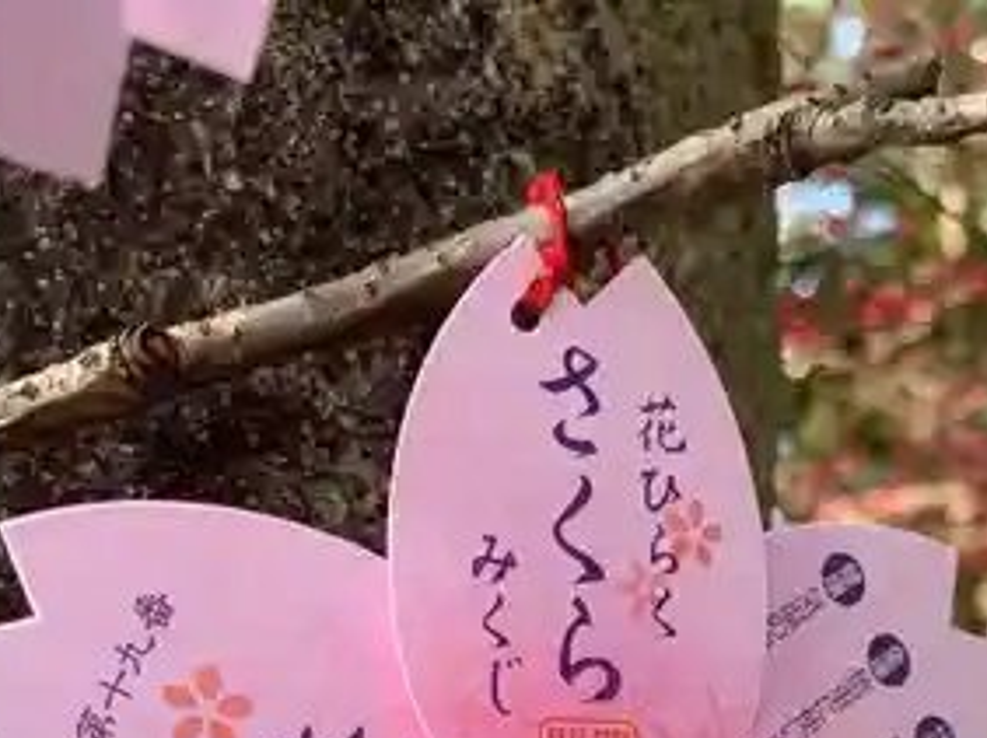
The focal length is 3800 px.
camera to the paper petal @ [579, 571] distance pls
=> Approx. 369mm.
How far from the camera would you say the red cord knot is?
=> Approx. 366mm.
